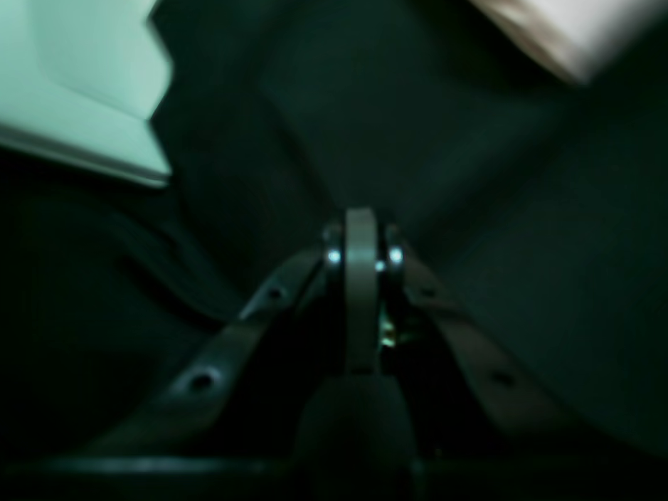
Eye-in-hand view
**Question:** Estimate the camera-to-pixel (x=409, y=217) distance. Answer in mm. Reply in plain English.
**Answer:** 212 mm from the camera.

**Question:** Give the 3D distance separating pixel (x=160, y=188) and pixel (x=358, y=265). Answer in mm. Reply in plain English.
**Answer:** Best guess: 354 mm.

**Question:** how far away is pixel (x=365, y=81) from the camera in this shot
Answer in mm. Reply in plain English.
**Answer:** Pixel (x=365, y=81) sits about 247 mm away.

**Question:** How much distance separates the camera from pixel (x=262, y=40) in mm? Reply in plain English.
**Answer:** Approximately 327 mm.

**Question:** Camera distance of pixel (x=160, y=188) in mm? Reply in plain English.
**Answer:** The depth is 395 mm.

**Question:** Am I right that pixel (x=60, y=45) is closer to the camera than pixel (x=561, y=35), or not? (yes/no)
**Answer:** no

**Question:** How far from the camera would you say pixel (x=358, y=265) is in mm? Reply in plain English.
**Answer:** Close to 95 mm.

